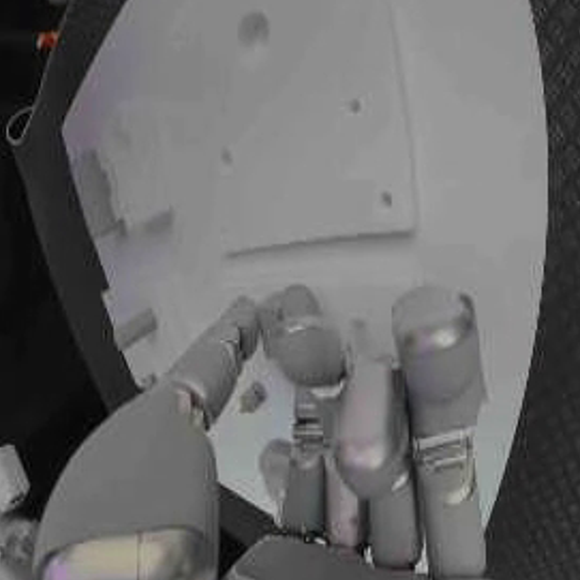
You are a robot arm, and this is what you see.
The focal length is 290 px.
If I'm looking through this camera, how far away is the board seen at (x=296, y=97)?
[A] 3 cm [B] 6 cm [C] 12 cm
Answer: C
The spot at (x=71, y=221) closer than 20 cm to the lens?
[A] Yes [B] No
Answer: B
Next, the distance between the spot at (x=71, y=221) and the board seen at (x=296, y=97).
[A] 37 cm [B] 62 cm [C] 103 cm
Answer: A
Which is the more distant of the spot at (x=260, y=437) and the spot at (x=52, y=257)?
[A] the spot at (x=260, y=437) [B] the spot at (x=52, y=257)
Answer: B
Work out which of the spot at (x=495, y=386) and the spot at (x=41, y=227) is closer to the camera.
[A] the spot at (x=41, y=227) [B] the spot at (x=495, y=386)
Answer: B
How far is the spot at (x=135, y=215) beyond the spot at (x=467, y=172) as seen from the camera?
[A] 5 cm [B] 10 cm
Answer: B
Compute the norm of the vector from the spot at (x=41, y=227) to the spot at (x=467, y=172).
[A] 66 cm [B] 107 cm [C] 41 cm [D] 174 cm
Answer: A
